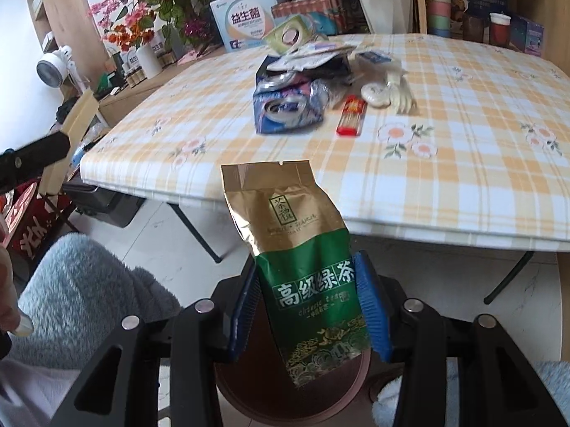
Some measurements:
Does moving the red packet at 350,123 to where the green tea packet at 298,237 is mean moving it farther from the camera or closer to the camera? closer
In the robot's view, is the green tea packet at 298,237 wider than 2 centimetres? Yep
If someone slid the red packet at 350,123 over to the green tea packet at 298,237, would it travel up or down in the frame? down
